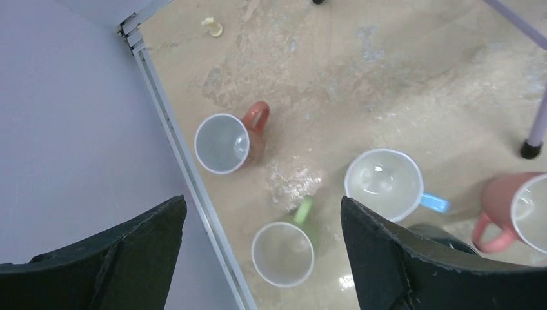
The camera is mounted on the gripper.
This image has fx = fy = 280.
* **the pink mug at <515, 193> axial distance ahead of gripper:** 3 inches
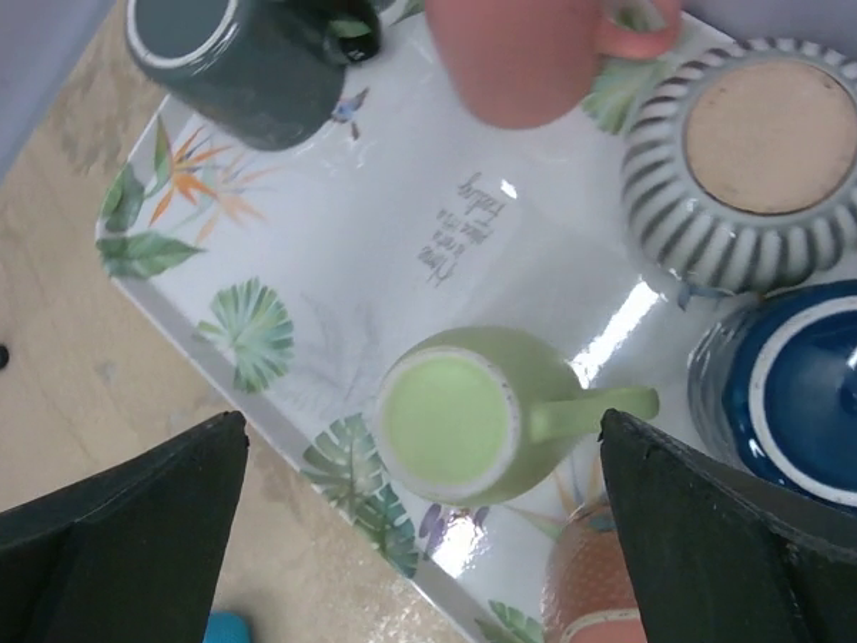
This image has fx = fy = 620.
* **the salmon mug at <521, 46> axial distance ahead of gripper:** 8 inches
